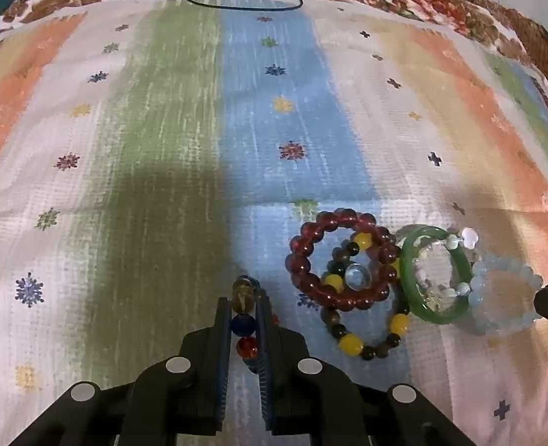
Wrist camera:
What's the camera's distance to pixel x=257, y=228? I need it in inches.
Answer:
8.0 in
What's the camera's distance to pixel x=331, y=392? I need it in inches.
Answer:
2.5 in
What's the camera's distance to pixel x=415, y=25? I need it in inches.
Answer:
17.8 in
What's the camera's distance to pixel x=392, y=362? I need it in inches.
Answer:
6.8 in
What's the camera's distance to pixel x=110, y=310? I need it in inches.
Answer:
6.3 in
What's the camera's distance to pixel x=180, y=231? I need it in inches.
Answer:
7.7 in
